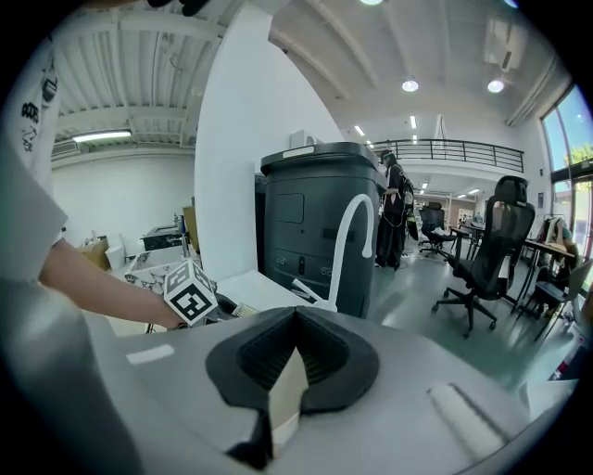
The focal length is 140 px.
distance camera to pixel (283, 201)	590 millimeters.
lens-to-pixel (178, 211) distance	2578 millimeters.
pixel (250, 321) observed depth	78 millimeters.
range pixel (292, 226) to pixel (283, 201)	115 millimeters.
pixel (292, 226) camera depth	587 millimeters.
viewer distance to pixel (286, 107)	1475 millimeters.
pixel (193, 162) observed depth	2594 millimeters.
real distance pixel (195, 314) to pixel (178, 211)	3563 millimeters.
